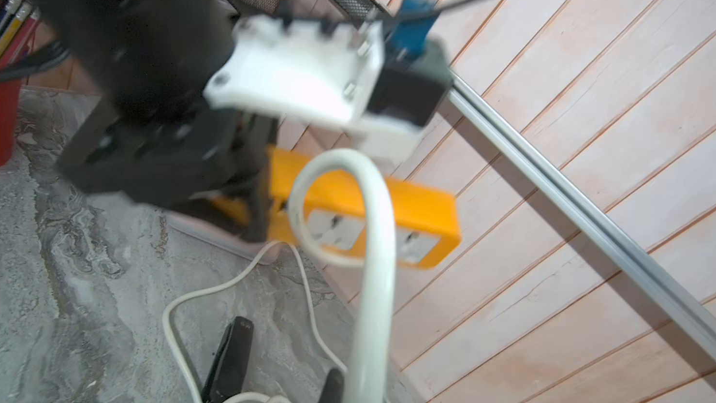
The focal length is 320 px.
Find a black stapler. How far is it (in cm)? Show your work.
Pixel: (230, 363)
Opposite edges: (213, 361), (246, 373)
Size in pixels = √((246 - 213)² + (373 - 361)²) = 35 px
Real size ≈ 4.0 cm
Depth = focal length × real size / size in pixels = 320 × 4.0 / 35 = 36.6 cm
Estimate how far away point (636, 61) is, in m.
0.394
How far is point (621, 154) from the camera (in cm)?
41.1
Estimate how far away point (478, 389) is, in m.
0.532
